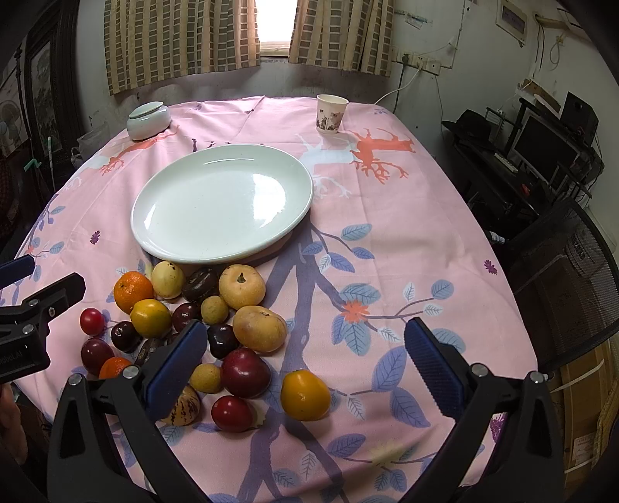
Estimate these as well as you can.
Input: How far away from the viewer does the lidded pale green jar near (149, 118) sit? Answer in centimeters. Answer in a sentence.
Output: The estimated depth of the lidded pale green jar near (149, 118) from the camera is 46.1 cm.
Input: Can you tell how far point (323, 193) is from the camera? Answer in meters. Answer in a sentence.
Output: From where the picture was taken, point (323, 193) is about 0.349 m away.
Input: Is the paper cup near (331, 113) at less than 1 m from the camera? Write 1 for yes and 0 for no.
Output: 1
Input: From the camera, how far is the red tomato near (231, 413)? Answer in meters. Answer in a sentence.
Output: The red tomato near (231, 413) lies at roughly 0.139 m from the camera.
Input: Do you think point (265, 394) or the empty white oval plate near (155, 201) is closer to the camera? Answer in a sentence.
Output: Of the empty white oval plate near (155, 201) and point (265, 394), the one nearer the lens is point (265, 394).
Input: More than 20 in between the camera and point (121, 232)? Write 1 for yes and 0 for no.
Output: 0
